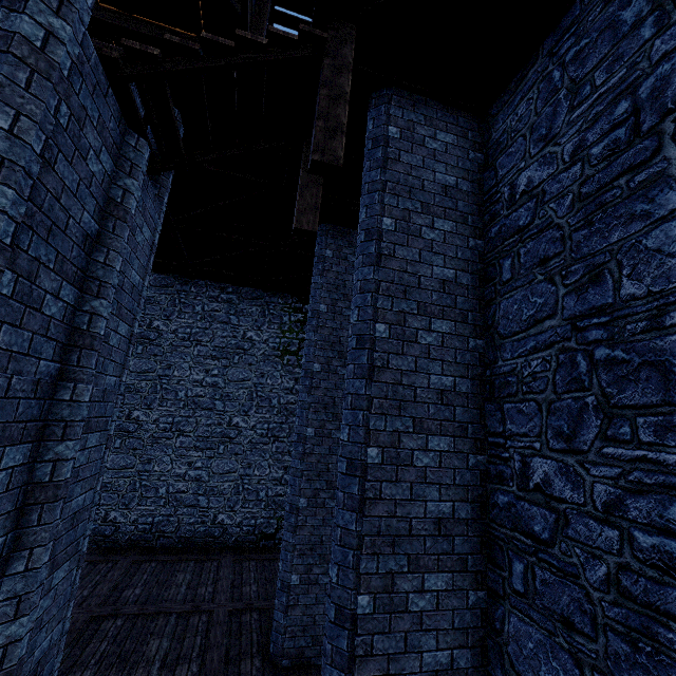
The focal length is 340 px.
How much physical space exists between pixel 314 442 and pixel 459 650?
15.0 ft

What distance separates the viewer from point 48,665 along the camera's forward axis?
156 inches

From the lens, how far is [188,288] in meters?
13.7

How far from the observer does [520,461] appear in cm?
375

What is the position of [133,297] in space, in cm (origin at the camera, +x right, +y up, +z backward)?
(-298, 59, -493)

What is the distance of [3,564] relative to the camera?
2.88 m

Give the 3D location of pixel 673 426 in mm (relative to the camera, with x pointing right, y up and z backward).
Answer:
(2440, -642, -2459)

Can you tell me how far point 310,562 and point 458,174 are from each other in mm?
7951

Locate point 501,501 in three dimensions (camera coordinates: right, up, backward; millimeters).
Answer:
(1897, -1897, -3930)

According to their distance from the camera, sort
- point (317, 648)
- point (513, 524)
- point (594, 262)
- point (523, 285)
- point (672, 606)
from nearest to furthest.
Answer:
point (672, 606) < point (594, 262) < point (513, 524) < point (523, 285) < point (317, 648)

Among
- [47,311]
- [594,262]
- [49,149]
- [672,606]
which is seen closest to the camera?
[672,606]

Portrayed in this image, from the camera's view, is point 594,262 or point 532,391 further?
point 532,391

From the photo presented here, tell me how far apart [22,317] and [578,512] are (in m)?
4.99

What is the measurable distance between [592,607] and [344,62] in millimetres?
6145

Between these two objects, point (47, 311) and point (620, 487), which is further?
point (47, 311)

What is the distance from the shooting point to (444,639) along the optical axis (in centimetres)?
371

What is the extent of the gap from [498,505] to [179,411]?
38.7ft

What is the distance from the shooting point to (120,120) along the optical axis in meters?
3.79

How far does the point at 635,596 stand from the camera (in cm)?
253

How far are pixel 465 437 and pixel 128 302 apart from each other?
4.91m

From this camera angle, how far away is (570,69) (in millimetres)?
3850

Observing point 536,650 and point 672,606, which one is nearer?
point 672,606

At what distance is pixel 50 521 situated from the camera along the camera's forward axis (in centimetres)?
319
